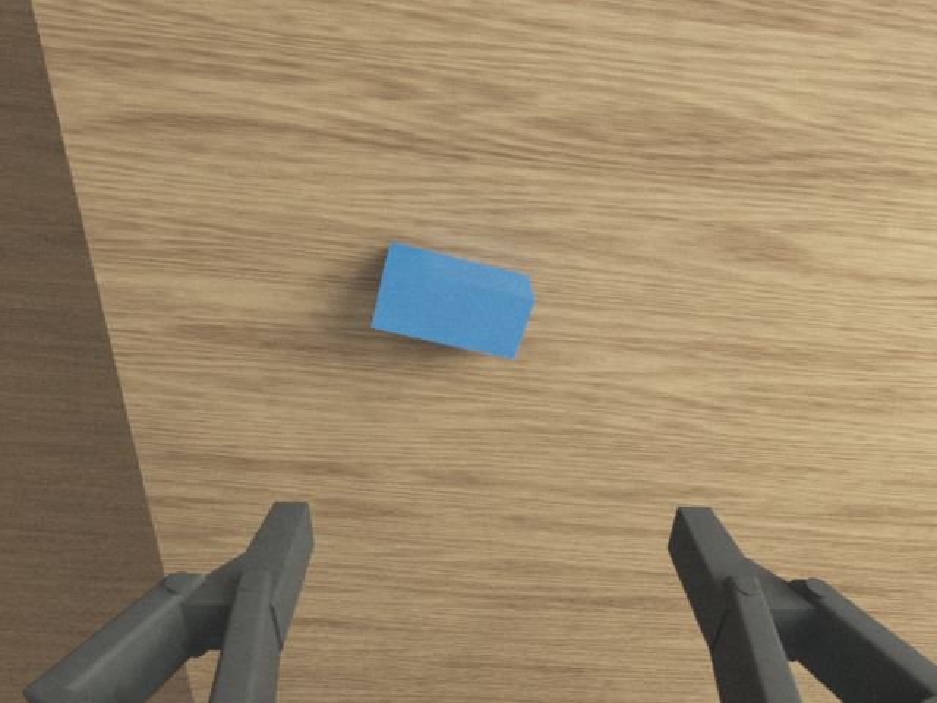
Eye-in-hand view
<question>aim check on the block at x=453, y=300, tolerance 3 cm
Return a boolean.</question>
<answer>true</answer>
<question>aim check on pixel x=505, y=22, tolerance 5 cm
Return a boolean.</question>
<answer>false</answer>
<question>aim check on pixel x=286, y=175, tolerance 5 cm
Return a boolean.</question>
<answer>false</answer>
